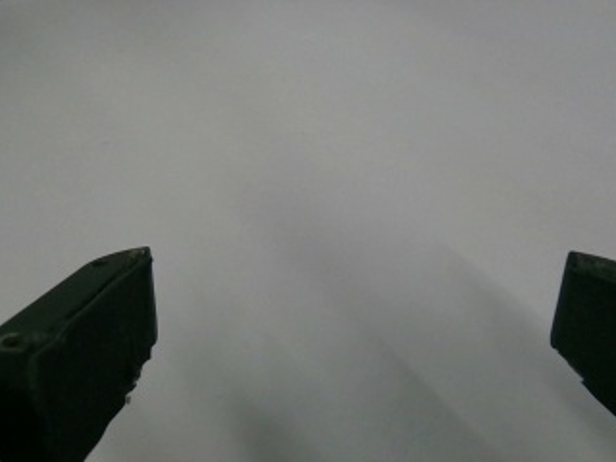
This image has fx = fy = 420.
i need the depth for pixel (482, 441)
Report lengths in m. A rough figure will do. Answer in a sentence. The depth of pixel (482, 441) is 0.11 m.
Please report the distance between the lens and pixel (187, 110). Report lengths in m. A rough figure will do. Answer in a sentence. Pixel (187, 110) sits 0.20 m from the camera.
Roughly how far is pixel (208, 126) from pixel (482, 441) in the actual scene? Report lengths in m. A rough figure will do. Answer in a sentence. The Euclidean distance from pixel (208, 126) to pixel (482, 441) measures 0.16 m.
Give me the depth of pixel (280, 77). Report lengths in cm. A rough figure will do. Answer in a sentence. Relative to the camera, pixel (280, 77) sits at a depth of 21 cm.
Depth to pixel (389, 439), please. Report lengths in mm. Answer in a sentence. Pixel (389, 439) appears at a camera distance of 115 mm.
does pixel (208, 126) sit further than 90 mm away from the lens Yes.
